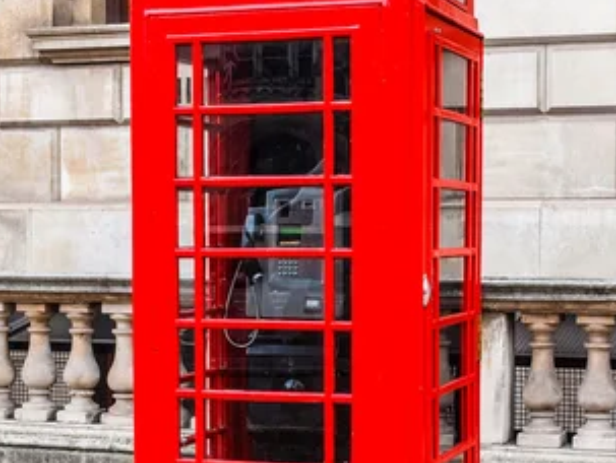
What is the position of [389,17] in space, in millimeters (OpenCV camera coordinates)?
(237, -623, 4211)

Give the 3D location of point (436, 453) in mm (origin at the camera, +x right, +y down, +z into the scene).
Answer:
(410, 712, 4577)

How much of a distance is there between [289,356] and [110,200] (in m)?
6.72

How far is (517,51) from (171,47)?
233 inches

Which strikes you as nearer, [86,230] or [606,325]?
[606,325]

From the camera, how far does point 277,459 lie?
448 cm

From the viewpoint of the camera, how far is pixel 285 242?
14.4 feet

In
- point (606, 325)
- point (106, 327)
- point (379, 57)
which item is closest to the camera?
point (379, 57)

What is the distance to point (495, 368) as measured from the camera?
7.13 meters

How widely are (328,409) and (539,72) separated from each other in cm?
607

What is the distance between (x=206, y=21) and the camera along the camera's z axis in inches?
174

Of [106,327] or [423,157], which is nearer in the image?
[423,157]

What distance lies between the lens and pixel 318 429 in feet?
14.5

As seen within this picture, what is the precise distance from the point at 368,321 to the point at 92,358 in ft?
12.8

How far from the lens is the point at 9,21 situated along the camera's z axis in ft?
36.7

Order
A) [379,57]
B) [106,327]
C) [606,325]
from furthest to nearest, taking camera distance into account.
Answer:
[106,327] > [606,325] > [379,57]

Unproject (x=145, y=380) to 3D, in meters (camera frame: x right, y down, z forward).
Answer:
(-0.52, 0.48, 4.58)

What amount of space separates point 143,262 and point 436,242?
0.92m

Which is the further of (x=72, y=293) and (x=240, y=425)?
(x=72, y=293)

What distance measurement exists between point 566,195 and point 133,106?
584cm

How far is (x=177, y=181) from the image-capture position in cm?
446

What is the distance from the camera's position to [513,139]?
10022 mm

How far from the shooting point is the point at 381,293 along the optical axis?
4272 mm
